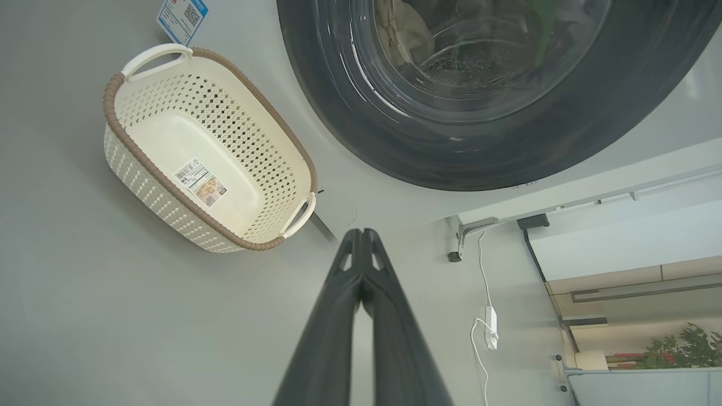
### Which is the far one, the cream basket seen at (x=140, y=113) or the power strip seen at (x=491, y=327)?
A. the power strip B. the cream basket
A.

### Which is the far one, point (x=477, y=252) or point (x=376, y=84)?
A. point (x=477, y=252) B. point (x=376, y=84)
A.

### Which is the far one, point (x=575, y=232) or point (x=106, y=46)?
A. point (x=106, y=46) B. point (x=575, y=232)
B.

